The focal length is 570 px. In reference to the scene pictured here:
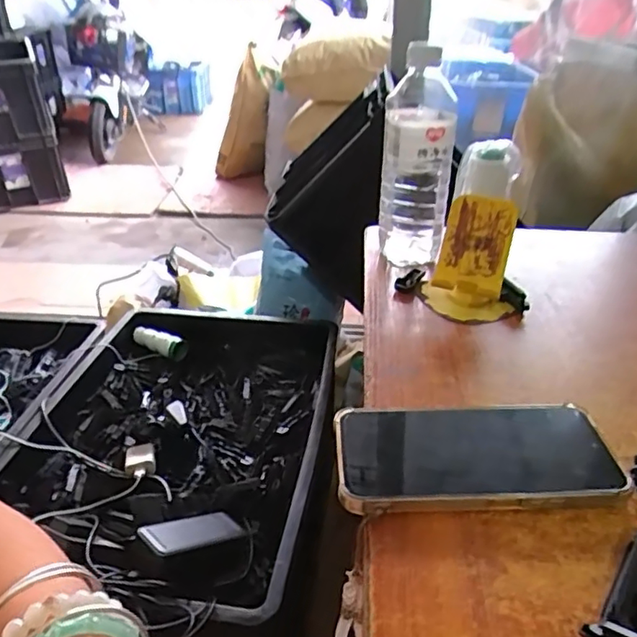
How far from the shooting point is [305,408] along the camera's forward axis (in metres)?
0.924

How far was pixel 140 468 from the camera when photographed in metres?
0.799

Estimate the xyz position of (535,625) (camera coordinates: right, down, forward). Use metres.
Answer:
(0.103, 0.146, 0.271)

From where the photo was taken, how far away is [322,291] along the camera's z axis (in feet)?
3.706

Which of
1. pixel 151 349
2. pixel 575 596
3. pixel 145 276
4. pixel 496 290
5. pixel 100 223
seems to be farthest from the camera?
pixel 100 223

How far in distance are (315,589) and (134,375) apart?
470 millimetres

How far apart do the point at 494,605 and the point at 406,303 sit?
1.024ft

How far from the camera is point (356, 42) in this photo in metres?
1.760

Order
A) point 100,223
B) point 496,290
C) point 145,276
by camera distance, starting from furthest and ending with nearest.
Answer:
point 100,223 > point 145,276 > point 496,290

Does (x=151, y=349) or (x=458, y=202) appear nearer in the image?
(x=458, y=202)

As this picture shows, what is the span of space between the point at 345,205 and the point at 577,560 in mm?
577

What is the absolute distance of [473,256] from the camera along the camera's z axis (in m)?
0.514

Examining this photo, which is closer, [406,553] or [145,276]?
[406,553]

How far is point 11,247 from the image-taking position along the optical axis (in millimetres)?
2195

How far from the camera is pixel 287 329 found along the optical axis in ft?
3.446

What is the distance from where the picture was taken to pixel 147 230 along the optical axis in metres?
2.289

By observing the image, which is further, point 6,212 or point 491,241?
point 6,212

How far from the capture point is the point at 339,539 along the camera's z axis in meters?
0.827

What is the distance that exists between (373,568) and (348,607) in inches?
3.02

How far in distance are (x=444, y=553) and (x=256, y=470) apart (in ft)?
1.787

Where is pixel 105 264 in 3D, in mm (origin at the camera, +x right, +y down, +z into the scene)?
(-772, -195, 2072)

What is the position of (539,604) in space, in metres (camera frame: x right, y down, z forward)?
(0.108, 0.140, 0.280)

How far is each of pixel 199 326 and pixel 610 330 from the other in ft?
2.506
